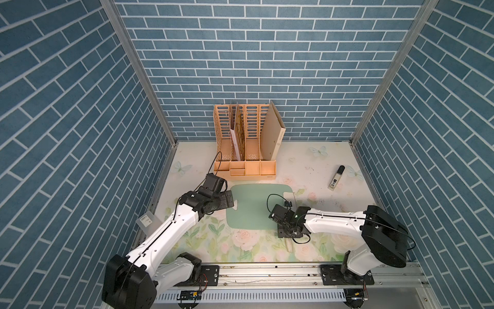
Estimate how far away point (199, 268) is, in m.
0.67
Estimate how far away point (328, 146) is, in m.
1.23
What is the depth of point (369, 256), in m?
0.53
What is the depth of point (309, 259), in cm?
79.6
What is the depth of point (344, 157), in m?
1.16
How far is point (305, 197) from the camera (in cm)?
98.0
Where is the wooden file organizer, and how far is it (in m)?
(238, 141), 0.952 m
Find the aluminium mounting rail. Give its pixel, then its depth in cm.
(296, 285), 74.2 cm
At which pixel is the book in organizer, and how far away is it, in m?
(237, 134), 0.911 m
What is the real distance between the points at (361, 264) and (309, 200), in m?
0.41
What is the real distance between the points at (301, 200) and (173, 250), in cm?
63.1
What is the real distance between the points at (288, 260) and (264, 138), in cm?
64.5
